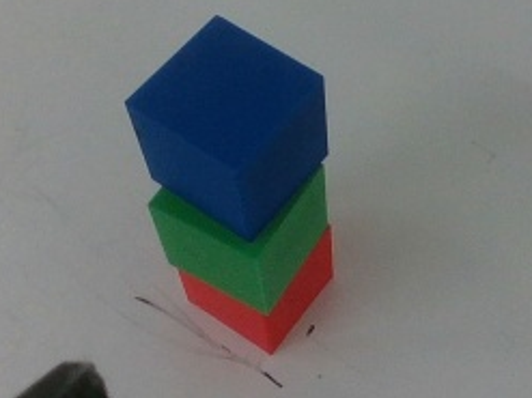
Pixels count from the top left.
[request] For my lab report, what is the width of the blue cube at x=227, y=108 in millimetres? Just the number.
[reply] 68
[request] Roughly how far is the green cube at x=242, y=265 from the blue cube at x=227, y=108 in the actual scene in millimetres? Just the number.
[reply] 72
